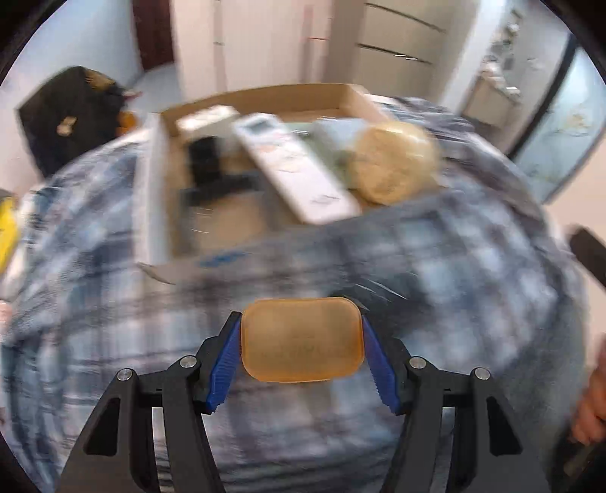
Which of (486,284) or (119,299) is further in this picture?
(486,284)

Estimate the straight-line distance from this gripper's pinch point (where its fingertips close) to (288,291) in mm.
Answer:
32

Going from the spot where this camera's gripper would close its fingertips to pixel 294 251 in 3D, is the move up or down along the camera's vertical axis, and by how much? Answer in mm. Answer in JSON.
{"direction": "up", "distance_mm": 38}

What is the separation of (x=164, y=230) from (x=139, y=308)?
6.3cm

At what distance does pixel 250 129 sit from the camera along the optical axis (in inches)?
7.62

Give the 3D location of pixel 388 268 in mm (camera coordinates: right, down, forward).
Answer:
(67, 10, 175)

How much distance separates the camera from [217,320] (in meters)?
0.144

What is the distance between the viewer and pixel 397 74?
90.4 centimetres

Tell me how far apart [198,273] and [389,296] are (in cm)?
13.8

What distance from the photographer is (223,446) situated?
0.102m

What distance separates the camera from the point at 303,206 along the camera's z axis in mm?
171

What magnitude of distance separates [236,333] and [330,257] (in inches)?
3.85

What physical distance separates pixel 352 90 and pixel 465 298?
0.264m

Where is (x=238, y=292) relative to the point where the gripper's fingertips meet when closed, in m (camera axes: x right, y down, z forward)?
(-0.044, -0.010, 0.024)

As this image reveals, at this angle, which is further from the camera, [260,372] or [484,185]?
[484,185]

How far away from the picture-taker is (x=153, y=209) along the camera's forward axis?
0.146 meters

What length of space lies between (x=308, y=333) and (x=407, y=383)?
51mm

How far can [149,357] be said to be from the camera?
12.5 centimetres

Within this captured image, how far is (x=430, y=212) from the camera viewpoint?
20.3cm

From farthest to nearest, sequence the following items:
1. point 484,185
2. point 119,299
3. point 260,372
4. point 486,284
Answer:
1. point 484,185
2. point 486,284
3. point 119,299
4. point 260,372

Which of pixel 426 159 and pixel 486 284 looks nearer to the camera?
pixel 426 159

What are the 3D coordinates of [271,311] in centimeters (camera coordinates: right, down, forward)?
(-1.5, 2.6, 10.6)

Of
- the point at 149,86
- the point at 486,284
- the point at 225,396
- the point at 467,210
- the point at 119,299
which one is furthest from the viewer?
the point at 149,86

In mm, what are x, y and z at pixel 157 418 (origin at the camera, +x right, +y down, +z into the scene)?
(-94, 105, 101)

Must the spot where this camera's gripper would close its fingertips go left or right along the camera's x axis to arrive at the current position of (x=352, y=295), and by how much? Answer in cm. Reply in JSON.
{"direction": "right", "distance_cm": 3.5}

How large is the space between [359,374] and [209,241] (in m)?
0.140

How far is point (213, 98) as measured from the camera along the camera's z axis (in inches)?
7.60
